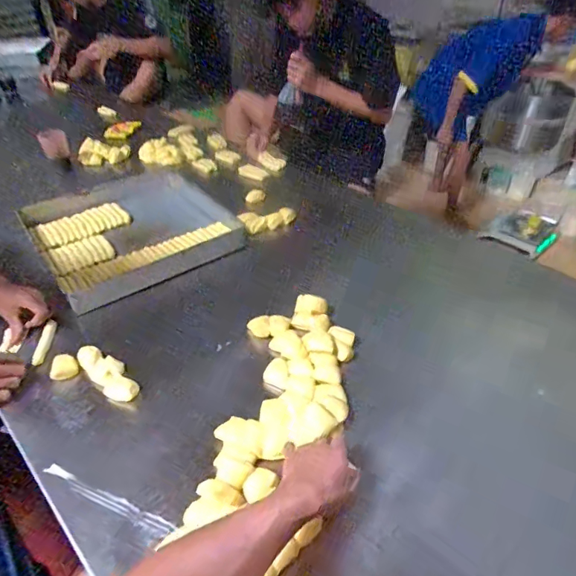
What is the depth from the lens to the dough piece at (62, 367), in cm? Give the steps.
Edge pixels: (49, 369), (79, 369)
Physical size across the view ≈ 5.2 cm
Size in the image = 79 − 49 = 30 px
Focal length ≈ 450 px
Distance = focal length × physical size ÷ size in the image = 450 × 5.2 ÷ 30 = 78.0 cm
